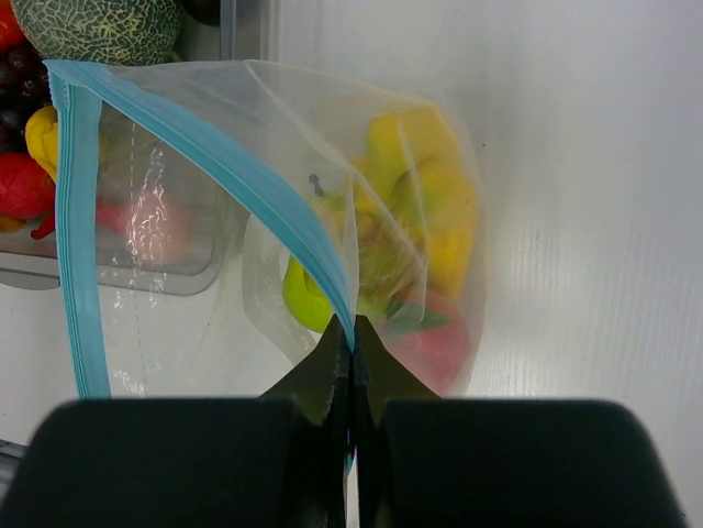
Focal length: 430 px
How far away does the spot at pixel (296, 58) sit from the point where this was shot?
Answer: 36.4 cm.
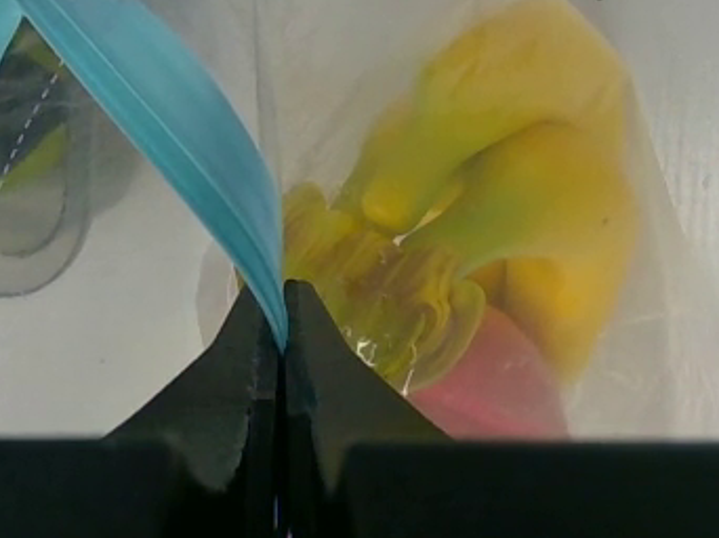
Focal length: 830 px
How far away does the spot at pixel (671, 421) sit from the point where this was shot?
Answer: 34.0 cm.
